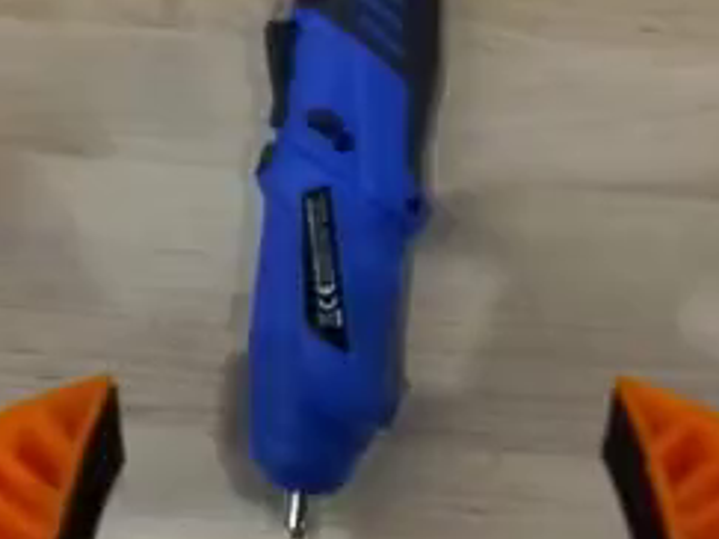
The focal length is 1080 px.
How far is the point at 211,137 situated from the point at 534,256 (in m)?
0.12

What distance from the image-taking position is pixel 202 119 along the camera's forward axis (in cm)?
37.8

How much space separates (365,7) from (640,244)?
0.12 metres

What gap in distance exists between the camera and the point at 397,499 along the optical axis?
37.4cm

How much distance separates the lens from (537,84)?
378mm

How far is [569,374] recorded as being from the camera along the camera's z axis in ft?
1.23

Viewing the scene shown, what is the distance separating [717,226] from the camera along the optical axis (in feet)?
1.23

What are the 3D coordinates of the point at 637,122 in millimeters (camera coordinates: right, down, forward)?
(95, -50, 377)

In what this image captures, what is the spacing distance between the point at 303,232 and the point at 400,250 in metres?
0.03

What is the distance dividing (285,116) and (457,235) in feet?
0.24

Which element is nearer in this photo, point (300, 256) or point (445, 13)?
point (300, 256)

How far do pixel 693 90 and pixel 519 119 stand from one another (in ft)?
0.20

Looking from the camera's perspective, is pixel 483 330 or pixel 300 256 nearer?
pixel 300 256

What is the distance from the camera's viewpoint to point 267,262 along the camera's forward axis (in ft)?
1.11

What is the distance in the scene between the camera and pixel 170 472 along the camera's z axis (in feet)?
1.23

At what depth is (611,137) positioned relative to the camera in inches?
14.85

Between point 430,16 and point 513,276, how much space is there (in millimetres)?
92

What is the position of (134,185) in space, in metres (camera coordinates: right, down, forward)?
(-0.078, -0.029, 0.377)

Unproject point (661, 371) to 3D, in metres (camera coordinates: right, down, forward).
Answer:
(0.104, 0.035, 0.374)

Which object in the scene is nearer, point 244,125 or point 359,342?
point 359,342

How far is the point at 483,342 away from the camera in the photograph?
0.38 m
